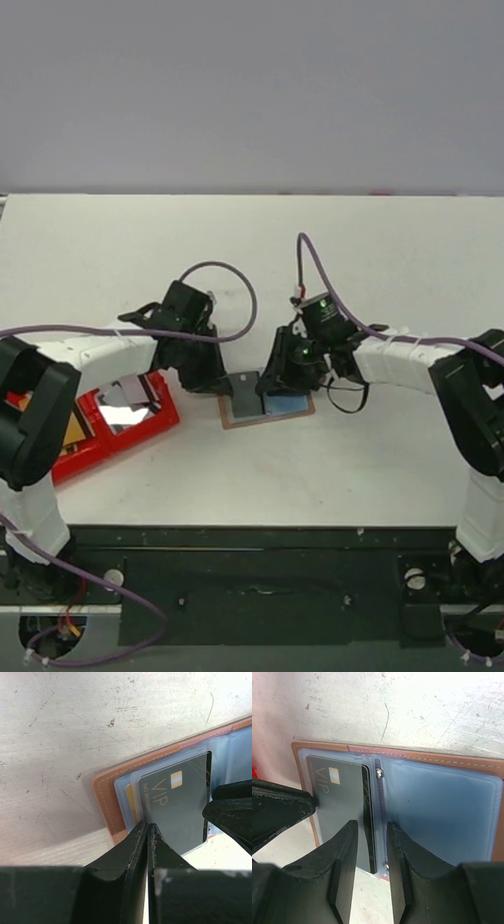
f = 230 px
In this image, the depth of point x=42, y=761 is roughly 4.7in.
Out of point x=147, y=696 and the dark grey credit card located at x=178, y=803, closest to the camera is point x=147, y=696.
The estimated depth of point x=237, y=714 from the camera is 5.8in.
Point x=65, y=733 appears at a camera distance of 4.6in.
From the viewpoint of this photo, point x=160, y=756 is 5.5in away.
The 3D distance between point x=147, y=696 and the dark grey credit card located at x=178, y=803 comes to 2.9in.
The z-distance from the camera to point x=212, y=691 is 5.2in.
